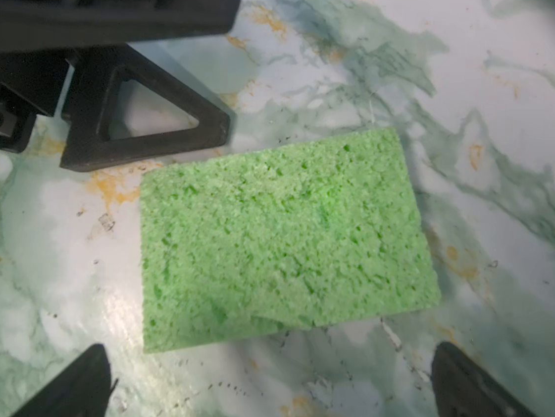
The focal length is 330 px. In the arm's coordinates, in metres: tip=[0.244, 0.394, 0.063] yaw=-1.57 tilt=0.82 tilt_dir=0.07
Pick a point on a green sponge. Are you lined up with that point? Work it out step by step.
Green sponge: at (284, 238)
Spot straight below the gripper: (275, 339)
Error right in the image ≈ 0.005 m
Error up in the image ≈ 0.037 m
Image right, in the arm's axes = (cos(yaw), sin(yaw)) = (cos(-1.57), sin(-1.57)) = (0.001, -1.000)
Image up, in the arm's axes = (-sin(yaw), cos(yaw)) = (1.000, 0.001)
Move = error right × image right + error up × image up = 0.005 × (0.001, -1.000) + 0.037 × (1.000, 0.001) = (0.037, -0.005) m
Target = tip + move = (0.244, 0.394) + (0.037, -0.005) = (0.281, 0.389) m
Length of the move = √(0.037² + (-0.005)²) = 0.037 m
Lined up (within 0.02 m)? 0.037 ≥ 0.02, so no
